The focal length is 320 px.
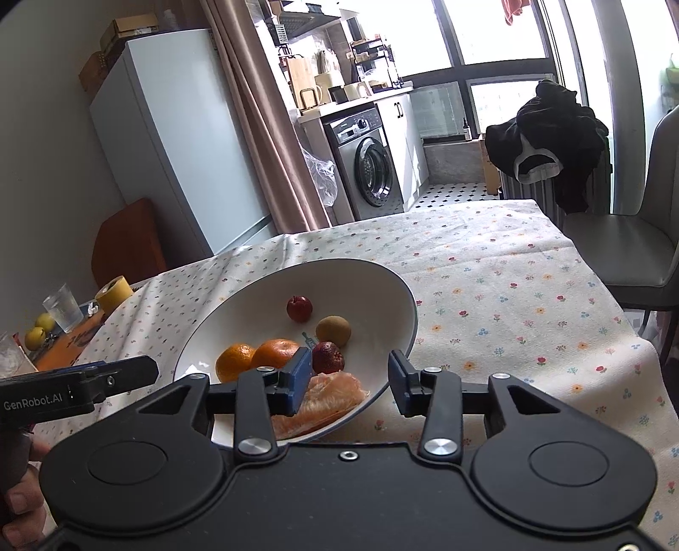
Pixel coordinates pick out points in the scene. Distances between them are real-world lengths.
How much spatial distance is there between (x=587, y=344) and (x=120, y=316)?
64.1cm

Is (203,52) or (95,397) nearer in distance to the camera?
(95,397)

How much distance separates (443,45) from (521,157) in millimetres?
1895

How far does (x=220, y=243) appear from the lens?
106.5 centimetres

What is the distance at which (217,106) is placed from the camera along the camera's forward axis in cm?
98.8

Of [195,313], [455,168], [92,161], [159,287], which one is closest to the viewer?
[195,313]

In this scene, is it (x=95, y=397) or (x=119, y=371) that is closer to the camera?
(x=95, y=397)

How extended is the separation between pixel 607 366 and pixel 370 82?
262.3cm

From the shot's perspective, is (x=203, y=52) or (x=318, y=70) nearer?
(x=203, y=52)

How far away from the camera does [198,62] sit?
873 mm

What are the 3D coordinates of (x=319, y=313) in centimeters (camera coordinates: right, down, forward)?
(-2.7, 3.3, 29.9)

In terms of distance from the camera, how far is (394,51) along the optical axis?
7.360 ft

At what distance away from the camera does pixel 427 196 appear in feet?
8.11

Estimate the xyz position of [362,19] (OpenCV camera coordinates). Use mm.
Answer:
(130, -2339, 2131)

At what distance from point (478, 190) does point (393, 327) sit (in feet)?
8.06

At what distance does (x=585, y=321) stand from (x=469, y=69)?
263.9 cm

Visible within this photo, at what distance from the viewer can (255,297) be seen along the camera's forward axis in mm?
316

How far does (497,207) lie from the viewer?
1.305 feet

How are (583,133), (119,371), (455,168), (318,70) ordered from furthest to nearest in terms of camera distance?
1. (455,168)
2. (318,70)
3. (583,133)
4. (119,371)

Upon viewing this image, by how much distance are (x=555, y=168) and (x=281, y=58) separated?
1.37 metres

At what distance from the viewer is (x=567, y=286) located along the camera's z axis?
23.2cm

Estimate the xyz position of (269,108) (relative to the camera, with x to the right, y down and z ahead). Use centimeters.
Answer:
(-31.6, -69.0, 111.5)

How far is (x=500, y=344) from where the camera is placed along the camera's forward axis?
210 mm
